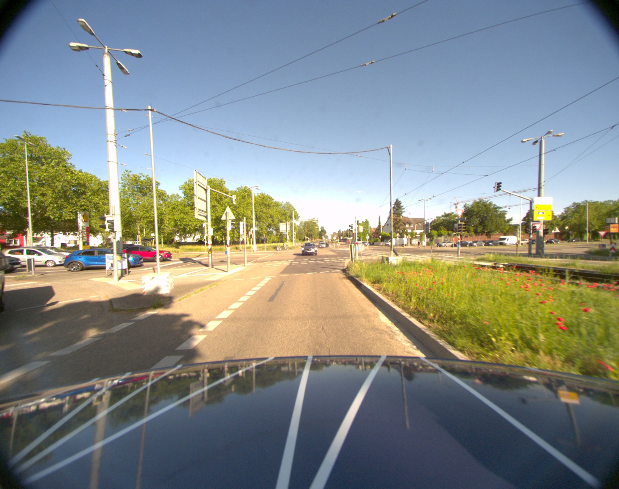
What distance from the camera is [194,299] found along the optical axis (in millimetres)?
7035

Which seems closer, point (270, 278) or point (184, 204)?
point (270, 278)

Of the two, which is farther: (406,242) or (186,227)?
(406,242)

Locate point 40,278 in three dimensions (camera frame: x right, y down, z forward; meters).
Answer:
(-15.34, 1.80, 12.31)

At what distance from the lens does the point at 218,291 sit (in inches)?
318

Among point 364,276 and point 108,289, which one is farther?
point 108,289

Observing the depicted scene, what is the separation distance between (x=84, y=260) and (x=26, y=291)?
6.55 meters

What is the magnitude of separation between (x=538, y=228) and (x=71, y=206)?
57.7 m

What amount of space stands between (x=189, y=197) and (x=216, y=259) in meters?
45.5

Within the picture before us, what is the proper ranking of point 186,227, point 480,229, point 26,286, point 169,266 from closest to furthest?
point 26,286, point 169,266, point 186,227, point 480,229

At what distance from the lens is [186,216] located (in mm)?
53904

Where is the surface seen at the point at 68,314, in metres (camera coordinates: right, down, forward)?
(-6.50, 1.81, 5.83)

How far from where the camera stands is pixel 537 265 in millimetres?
12049

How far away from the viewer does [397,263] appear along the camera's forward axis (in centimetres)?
1032

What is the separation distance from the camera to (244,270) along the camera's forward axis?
540 inches

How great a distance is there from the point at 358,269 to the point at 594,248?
3991cm

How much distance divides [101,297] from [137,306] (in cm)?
294

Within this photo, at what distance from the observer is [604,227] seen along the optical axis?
34.8m

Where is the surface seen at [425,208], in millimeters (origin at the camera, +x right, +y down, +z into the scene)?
(29313, -9852, 55464)

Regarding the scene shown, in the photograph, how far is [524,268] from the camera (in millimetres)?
11568

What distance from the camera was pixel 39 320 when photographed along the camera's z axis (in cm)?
544

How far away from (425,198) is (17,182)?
7075cm

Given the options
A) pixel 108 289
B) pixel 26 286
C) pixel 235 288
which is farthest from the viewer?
pixel 26 286
